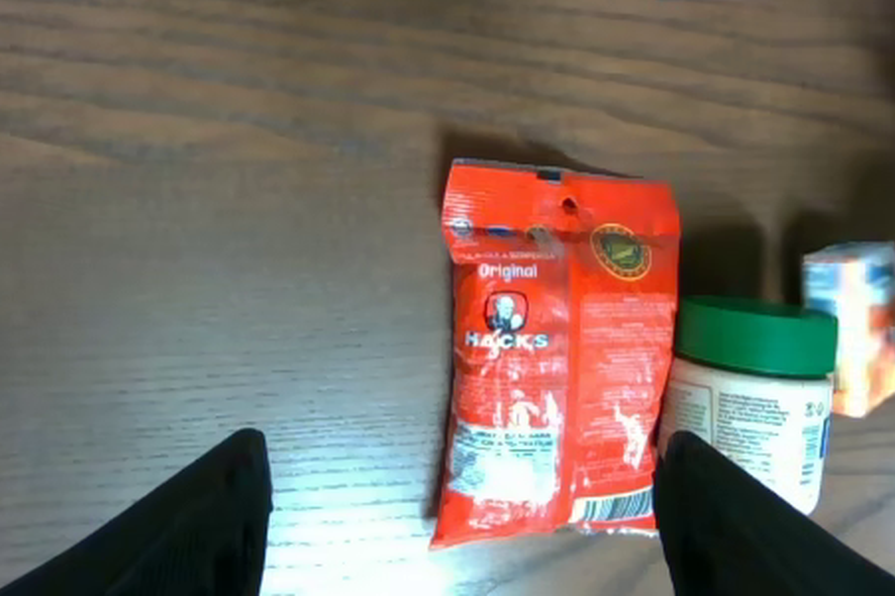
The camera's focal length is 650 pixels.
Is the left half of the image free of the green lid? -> Yes.
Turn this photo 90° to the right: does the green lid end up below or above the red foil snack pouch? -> Below.
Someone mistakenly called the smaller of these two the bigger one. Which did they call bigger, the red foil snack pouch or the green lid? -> The green lid.
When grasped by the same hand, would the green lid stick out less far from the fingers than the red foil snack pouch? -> Yes.
